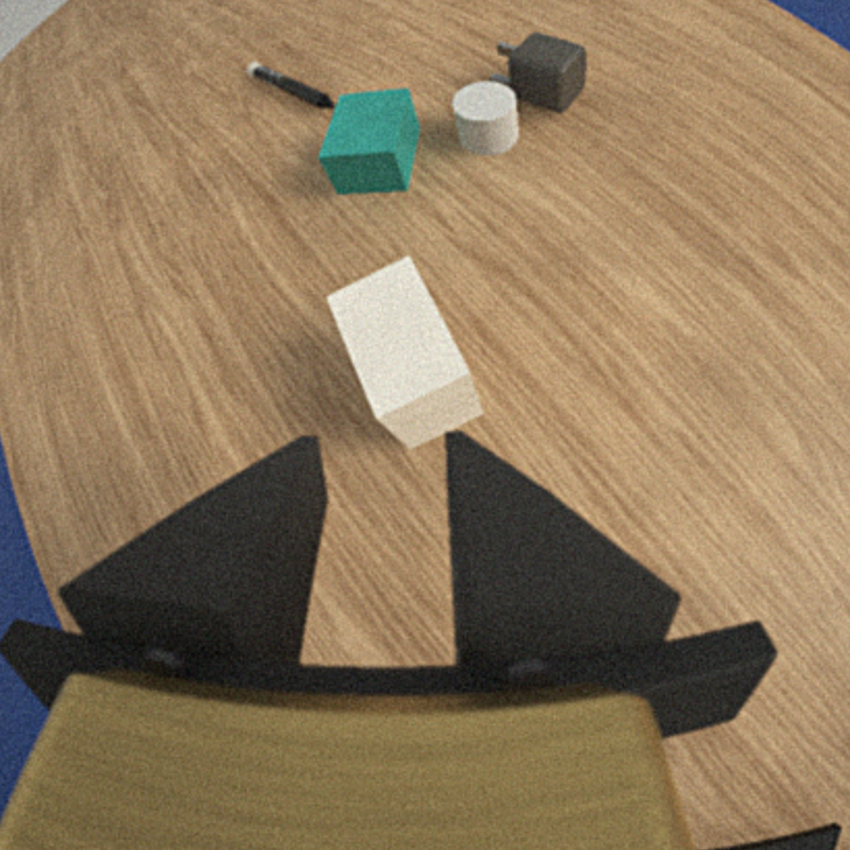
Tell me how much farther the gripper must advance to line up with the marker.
Around 295 mm to go.

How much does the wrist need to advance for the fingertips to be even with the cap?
Roughly 205 mm ahead of the tips.

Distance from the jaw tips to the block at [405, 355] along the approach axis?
Something like 92 mm.

